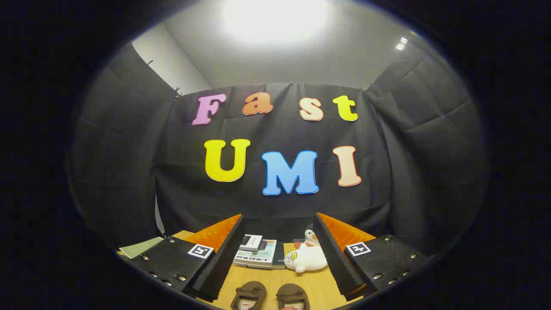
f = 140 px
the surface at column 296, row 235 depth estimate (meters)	0.792
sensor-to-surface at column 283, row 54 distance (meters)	1.657
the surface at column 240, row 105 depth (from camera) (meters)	1.013
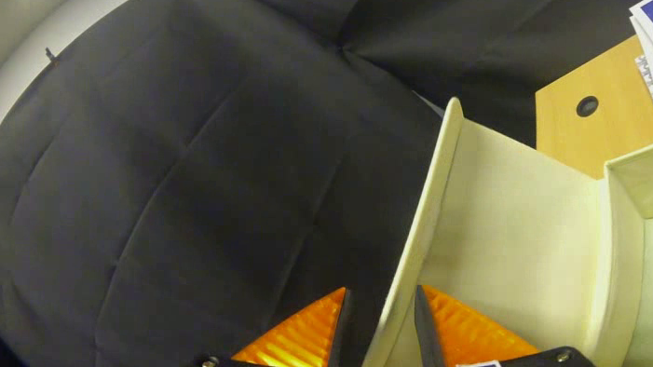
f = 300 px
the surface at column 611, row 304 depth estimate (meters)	0.145
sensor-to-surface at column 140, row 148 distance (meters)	0.601
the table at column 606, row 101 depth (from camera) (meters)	0.380
